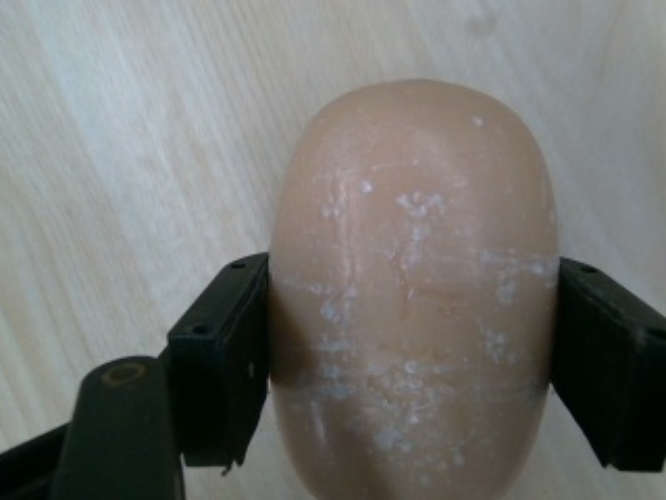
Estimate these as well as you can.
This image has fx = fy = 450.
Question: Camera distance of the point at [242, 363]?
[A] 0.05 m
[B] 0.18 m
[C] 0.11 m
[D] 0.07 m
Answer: D

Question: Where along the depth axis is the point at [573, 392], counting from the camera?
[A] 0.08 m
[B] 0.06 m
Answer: A

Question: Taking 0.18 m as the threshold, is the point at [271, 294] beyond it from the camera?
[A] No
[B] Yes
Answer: A

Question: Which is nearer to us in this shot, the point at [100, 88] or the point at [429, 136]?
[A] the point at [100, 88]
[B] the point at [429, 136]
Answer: B

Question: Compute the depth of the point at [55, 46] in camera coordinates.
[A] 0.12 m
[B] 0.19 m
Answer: A

